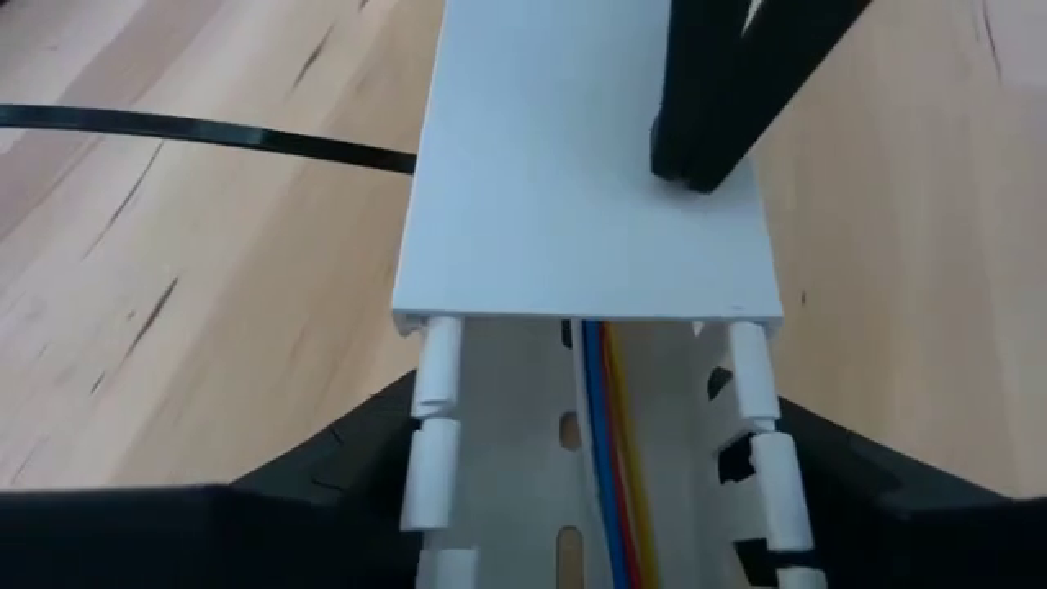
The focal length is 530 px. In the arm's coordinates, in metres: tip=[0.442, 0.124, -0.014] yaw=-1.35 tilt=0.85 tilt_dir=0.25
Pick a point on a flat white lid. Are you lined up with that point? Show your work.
Flat white lid: pixel (571, 195)
Where the gripper would land, going straight down: (577, 392)
Error right in the picture ≈ -0.001 m
Error up in the picture ≈ 0.022 m
Picture right, in the arm's axes = (cos(yaw), sin(yaw)) = (cos(-1.35), sin(-1.35)) = (0.219, -0.976)
Picture up, in the arm's axes = (-sin(yaw), cos(yaw)) = (0.976, 0.219)
Move = error right · picture right + error up · picture up = -0.001 · (0.219, -0.976) + 0.022 · (0.976, 0.219) = (0.021, 0.006) m
New position = tip + move = (0.442, 0.124) + (0.021, 0.006) = (0.463, 0.130) m
Distance to move = √(0.021² + 0.006²) = 0.022 m
Lined up (within 0.02 m)? 0.022 ≥ 0.02, so no
